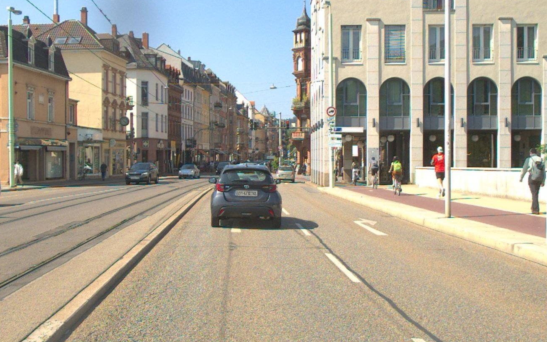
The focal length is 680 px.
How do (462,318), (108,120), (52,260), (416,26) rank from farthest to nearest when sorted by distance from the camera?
(108,120)
(416,26)
(52,260)
(462,318)

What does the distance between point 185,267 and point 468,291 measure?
408 centimetres

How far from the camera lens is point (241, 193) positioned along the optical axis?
633 inches

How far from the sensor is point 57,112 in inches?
2139

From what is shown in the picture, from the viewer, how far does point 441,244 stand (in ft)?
44.8

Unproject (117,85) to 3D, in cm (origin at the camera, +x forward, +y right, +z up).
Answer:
(7009, -1627, 852)

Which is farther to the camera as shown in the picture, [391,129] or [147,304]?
[391,129]

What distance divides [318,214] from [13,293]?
47.3 feet

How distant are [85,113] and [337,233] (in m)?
54.1

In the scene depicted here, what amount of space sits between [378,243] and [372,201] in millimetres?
11616

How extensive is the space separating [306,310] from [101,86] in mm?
61243

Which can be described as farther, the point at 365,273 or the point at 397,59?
the point at 397,59

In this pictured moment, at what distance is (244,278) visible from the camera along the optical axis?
922 centimetres

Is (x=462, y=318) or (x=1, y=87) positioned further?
(x=1, y=87)

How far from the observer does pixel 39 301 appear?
7118 mm

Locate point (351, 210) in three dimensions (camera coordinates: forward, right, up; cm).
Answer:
(2329, 266, -127)

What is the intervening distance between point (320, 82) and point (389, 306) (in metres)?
40.6

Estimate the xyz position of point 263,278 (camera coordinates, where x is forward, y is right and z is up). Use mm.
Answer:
(9137, -131, -1375)

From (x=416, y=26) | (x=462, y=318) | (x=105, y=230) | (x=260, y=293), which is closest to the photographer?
(x=462, y=318)

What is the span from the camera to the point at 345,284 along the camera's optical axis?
29.3ft

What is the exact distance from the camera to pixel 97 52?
6515cm

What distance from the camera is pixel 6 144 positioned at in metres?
45.8

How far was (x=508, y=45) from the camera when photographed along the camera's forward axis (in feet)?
146
